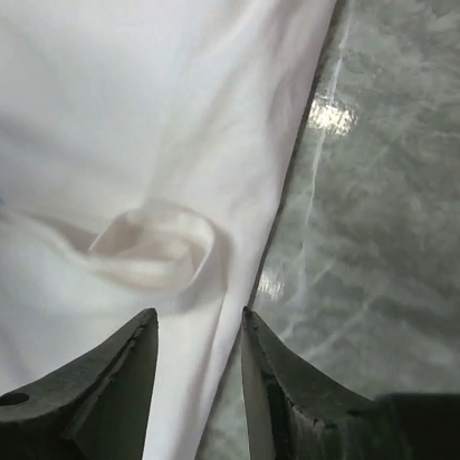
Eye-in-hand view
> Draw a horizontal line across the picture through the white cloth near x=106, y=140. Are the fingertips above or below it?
Below
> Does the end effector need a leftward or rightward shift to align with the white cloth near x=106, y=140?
Left
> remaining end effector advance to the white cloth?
Approx. 4.5 in
